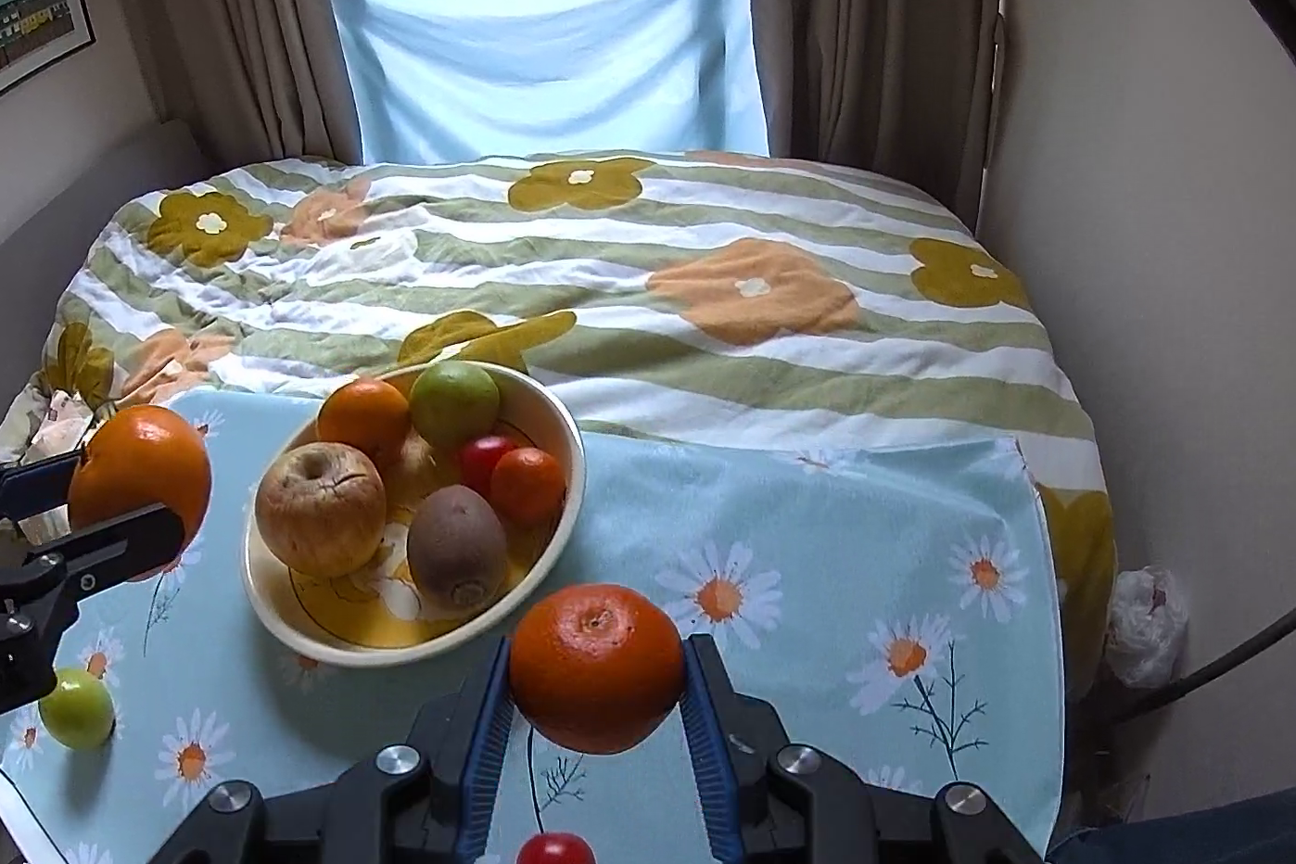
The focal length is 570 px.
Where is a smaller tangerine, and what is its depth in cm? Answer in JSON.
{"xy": [597, 667], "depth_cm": 10.3}
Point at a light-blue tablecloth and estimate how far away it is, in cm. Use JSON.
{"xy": [821, 709], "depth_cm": 23.1}
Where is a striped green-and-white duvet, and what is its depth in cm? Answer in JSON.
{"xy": [682, 293], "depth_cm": 71.8}
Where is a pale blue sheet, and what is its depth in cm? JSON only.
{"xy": [553, 52], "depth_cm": 109.4}
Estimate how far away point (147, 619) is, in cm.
29.4
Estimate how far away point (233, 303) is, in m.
0.91
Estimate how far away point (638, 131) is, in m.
1.24
